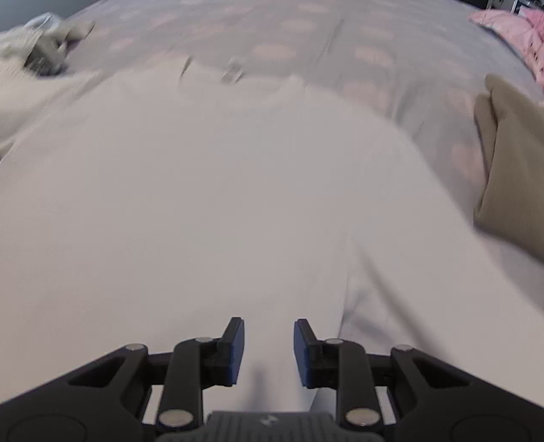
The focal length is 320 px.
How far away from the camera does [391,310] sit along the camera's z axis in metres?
0.237

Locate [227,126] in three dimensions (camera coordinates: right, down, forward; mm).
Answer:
(-51, -110, 359)

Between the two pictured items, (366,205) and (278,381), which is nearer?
(278,381)

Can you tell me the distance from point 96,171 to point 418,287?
1.153 feet

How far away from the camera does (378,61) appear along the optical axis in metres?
0.476

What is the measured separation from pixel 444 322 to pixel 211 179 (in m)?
0.253

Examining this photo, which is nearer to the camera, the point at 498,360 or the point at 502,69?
the point at 498,360

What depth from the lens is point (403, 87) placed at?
1.411ft

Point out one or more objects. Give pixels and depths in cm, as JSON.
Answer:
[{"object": "white T-shirt", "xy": [208, 202], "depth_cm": 29.7}]

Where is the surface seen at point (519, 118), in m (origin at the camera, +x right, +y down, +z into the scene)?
(0.311, -0.139, 0.302)

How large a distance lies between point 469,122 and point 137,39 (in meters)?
0.642

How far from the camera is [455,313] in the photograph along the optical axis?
235 millimetres

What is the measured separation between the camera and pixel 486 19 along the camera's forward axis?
692 mm

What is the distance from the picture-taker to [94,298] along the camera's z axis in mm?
242

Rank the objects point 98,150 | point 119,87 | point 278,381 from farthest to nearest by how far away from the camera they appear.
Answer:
point 119,87
point 98,150
point 278,381

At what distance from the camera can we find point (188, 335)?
8.93 inches

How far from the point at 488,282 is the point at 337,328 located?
161mm

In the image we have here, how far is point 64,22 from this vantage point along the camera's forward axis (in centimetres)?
53.0
